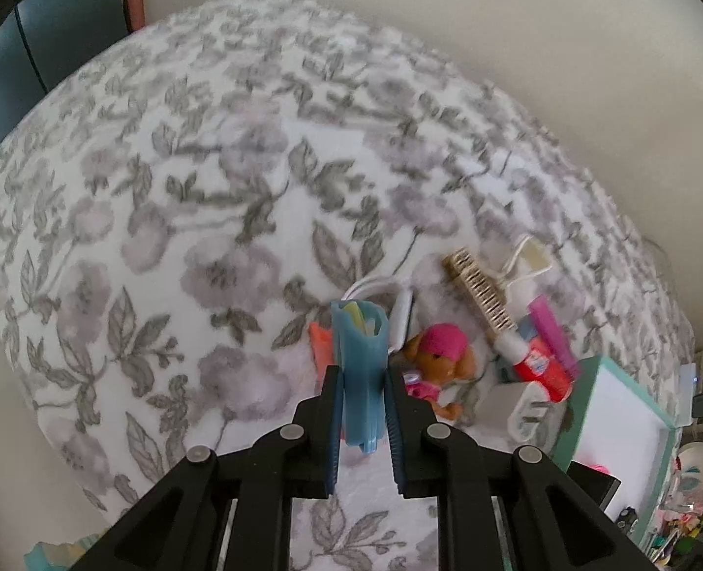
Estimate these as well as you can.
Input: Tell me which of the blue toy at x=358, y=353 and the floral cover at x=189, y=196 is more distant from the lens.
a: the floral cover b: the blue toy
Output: a
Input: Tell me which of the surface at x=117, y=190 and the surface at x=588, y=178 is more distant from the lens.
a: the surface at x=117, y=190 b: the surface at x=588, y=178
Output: b
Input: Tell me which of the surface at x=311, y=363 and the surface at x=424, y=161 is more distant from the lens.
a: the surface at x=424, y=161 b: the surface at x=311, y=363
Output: a
